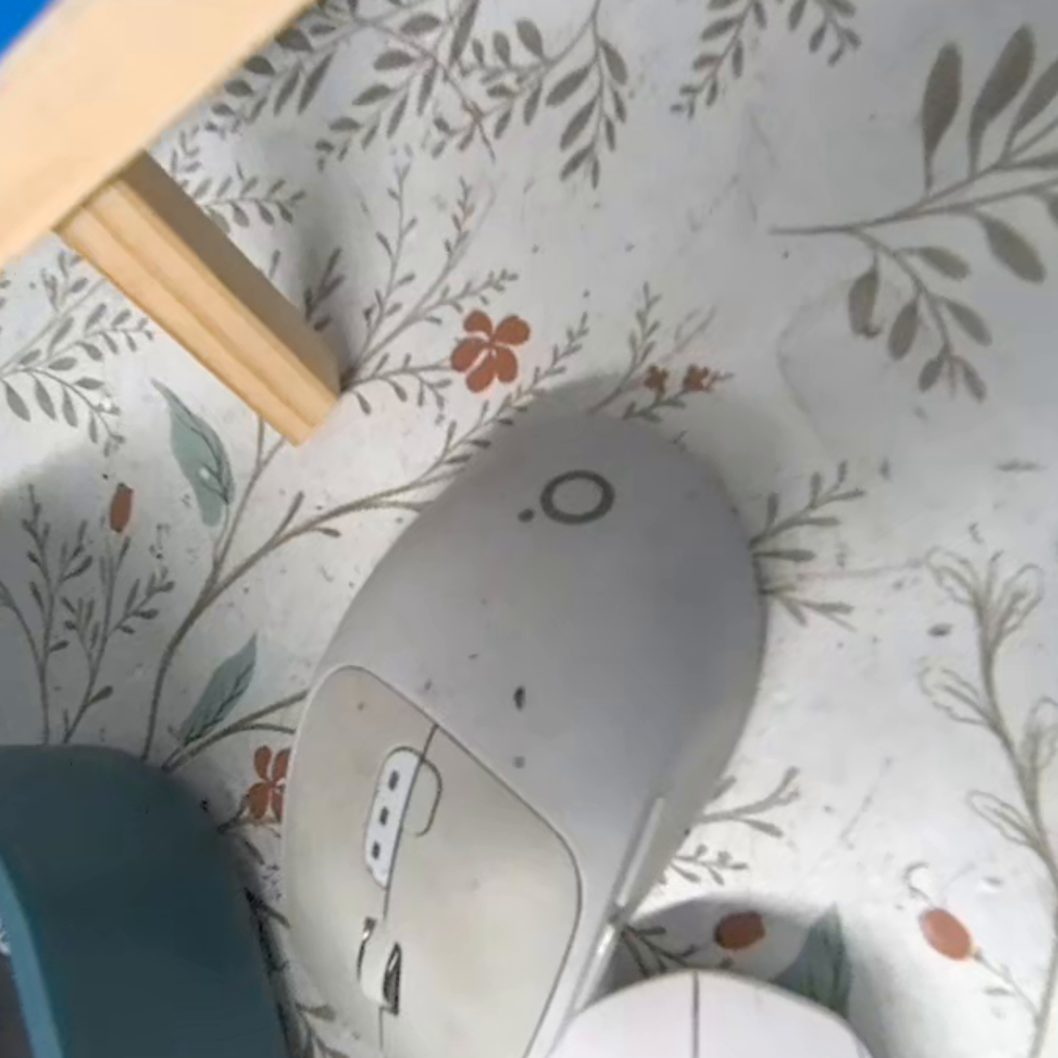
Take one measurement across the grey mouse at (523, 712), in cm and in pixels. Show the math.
Physical span ≈ 10.4 cm
Edge pixels: (339, 1010), (684, 452)
Apparent span = sqrt((684 - 339)^2 + (1010 - 452)^2) = 656 px
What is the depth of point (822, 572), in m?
0.17
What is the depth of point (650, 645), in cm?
14.9
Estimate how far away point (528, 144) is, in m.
0.18
